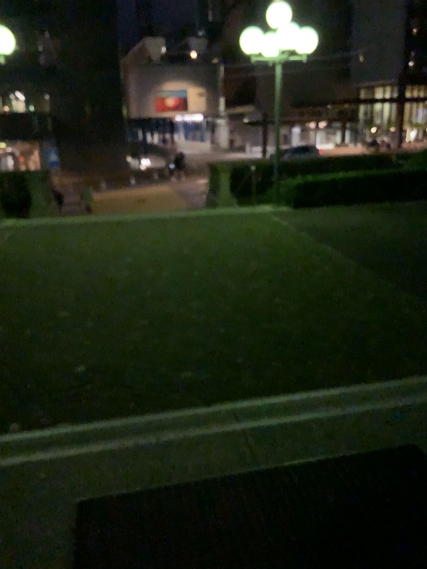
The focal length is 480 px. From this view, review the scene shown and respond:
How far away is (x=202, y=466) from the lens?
217 cm

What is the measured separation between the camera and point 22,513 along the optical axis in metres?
1.95

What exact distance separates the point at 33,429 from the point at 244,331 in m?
2.15

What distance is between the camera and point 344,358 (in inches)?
158

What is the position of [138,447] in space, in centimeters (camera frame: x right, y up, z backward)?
(-36, -82, -233)

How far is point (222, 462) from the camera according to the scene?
2195 millimetres

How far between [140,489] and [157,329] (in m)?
2.72

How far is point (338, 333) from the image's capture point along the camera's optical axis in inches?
176

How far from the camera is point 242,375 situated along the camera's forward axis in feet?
12.4

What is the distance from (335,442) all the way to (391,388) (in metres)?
0.69

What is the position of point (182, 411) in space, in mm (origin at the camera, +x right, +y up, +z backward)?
(-176, -775, -2812)

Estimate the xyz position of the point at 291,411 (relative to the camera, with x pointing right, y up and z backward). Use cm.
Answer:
(43, -73, -264)

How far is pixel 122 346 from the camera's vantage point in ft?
14.3

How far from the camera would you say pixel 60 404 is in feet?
11.3

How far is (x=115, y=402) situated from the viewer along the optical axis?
11.4 ft
